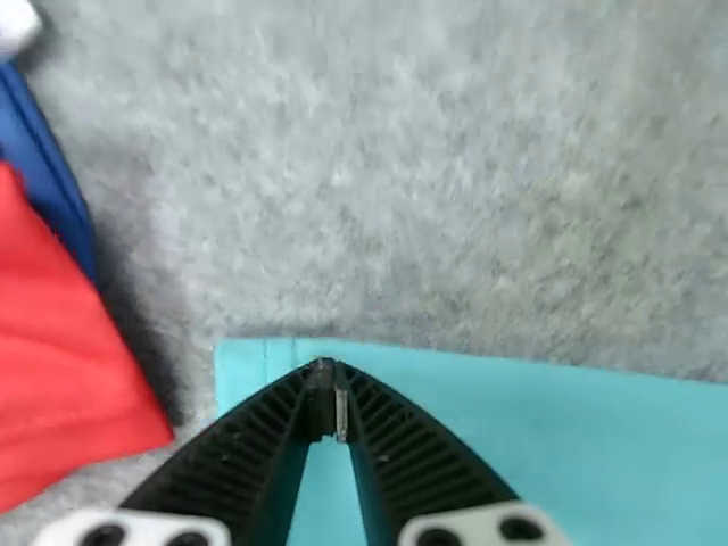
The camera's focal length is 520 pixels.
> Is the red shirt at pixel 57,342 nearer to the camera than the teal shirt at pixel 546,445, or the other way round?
The red shirt, it seems.
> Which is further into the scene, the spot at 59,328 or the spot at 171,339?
The spot at 171,339 is further away.
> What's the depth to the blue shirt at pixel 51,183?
I'd estimate 11.9 cm.
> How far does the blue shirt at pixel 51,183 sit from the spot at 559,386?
approx 13.0 cm
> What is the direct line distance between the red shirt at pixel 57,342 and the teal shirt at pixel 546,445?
My estimate is 11.8 cm.
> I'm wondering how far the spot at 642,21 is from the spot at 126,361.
Straight line: 13.7 cm.
